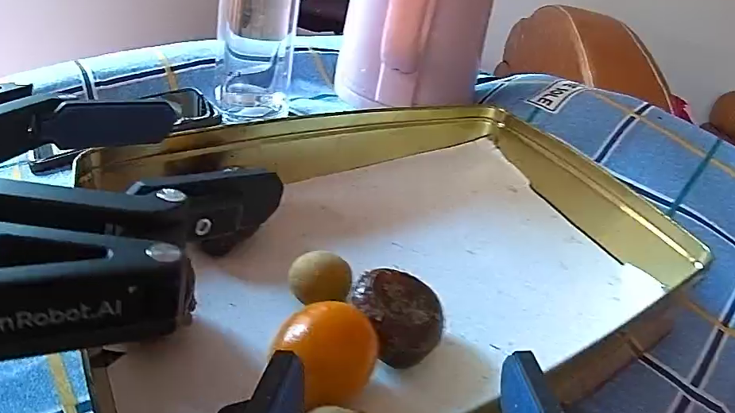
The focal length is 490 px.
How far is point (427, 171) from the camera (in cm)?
32.4
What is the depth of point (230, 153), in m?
0.252
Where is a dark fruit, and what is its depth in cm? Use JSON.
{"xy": [404, 311], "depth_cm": 18.6}
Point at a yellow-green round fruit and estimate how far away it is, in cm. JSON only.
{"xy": [316, 275], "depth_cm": 20.1}
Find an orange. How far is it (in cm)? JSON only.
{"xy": [330, 336], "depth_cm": 15.9}
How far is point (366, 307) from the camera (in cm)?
18.3
